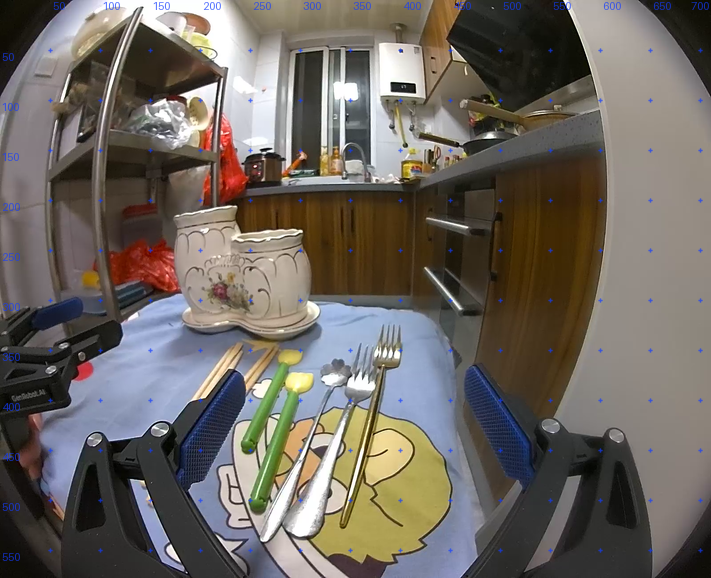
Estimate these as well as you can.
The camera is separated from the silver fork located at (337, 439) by 15.9 cm.
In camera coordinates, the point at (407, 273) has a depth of 162.6 cm.
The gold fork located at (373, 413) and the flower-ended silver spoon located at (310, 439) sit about 5.1 cm from each other.
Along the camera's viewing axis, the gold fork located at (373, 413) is 18.5 cm out.
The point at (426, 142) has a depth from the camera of 180.7 cm.
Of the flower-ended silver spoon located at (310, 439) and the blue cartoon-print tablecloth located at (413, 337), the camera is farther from the blue cartoon-print tablecloth.
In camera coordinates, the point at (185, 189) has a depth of 87.6 cm.
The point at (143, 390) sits 17.9 cm from the camera.
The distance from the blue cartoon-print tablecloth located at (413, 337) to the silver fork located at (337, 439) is 16.8 cm.
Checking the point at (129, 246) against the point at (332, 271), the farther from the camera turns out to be the point at (332, 271).
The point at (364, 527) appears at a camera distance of 9.7 cm.
